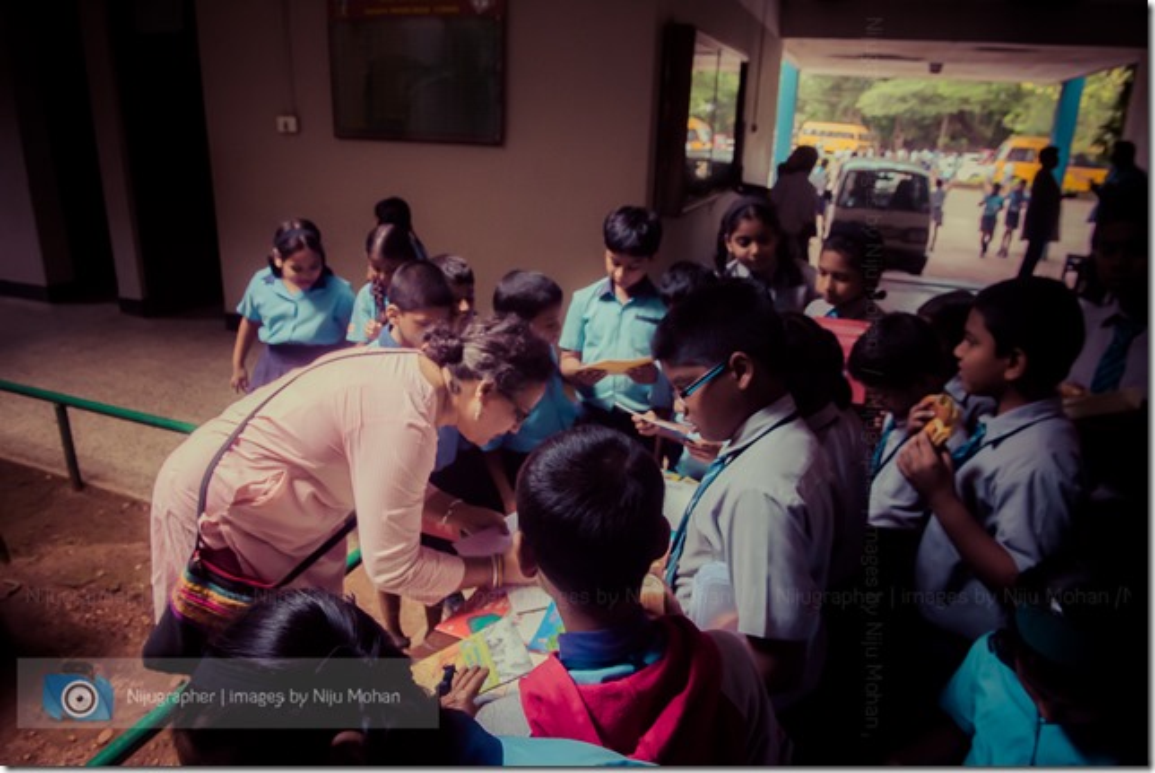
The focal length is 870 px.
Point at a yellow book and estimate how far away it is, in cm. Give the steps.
Position in the image: (616, 366)
Opposite edges: (578, 370), (651, 361)
Size in pixels = sqrt((651 - 578)^2 + (370 - 361)^2) = 74 px
True size: about 21.7 cm
Depth = focal length * true size / size in pixels = 870 * 21.7 / 74 = 255.1 cm
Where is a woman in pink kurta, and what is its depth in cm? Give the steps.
Position in the image: (347, 463)
Opposite edges: (153, 556), (551, 370)
Size in pixels = sqrt((551 - 153)^2 + (556 - 370)^2) = 439 px
True size: about 83.4 cm
Depth = focal length * true size / size in pixels = 870 * 83.4 / 439 = 165.3 cm
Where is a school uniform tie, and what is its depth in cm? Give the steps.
Position in the image: (686, 517)
Opposite edges: (666, 583), (720, 456)
Size in pixels = sqrt((720 - 666)^2 + (583 - 456)^2) = 138 px
True size: about 24.9 cm
Depth = focal length * true size / size in pixels = 870 * 24.9 / 138 = 157.0 cm
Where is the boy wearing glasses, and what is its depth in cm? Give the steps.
Position in the image: (750, 485)
Opposite edges: (718, 284), (786, 703)
Size in pixels = sqrt((786 - 718)^2 + (703 - 284)^2) = 424 px
True size: about 71.2 cm
Depth = focal length * true size / size in pixels = 870 * 71.2 / 424 = 146.1 cm
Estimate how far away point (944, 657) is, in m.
1.524
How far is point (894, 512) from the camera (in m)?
1.558
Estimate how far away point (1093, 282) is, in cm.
134.9
